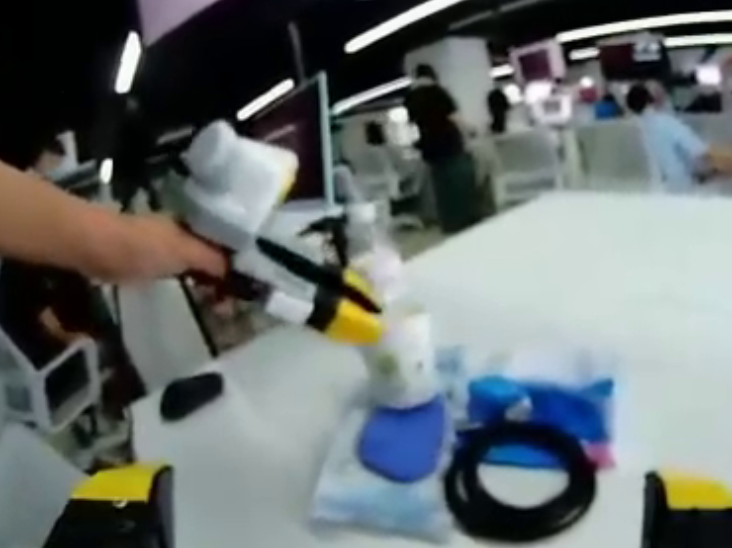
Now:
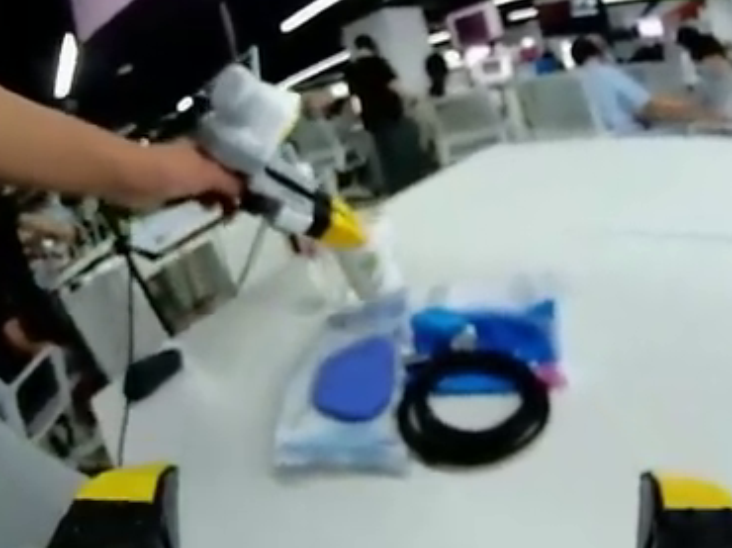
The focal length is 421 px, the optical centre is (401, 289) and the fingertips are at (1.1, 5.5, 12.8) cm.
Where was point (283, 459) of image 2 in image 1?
[322, 513]
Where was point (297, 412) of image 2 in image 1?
[341, 461]
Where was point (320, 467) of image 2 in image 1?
[361, 526]
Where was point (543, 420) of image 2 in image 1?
[588, 502]
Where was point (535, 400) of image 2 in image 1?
[582, 481]
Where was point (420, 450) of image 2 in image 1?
[464, 520]
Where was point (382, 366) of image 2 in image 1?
[432, 429]
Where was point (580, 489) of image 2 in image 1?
out of view
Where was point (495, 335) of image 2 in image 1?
[550, 408]
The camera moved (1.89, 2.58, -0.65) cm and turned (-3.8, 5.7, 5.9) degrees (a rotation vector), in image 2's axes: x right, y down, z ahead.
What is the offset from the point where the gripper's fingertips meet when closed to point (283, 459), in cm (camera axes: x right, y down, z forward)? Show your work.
In image 1: (322, 513)
Lens distortion: too large to triangulate
Depth: about 27.7 cm
Right of the camera: about -8.5 cm
Down from the camera: about 12.3 cm
Offset = (right, down, depth) - fingertips = (-8.5, 12.3, 27.7) - (1.1, 5.5, 12.8) = (-9.6, 6.8, 14.9) cm
Is that point where the fingertips would close? no
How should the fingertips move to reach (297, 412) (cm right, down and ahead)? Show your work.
In image 1: (341, 461)
Lens distortion: too large to triangulate
Depth: about 33.8 cm
Right of the camera: about -8.8 cm
Down from the camera: about 10.4 cm
Offset = (right, down, depth) - fingertips = (-8.8, 10.4, 33.8) - (1.1, 5.5, 12.8) = (-9.9, 4.9, 21.0) cm
Is that point where the fingertips would close? no
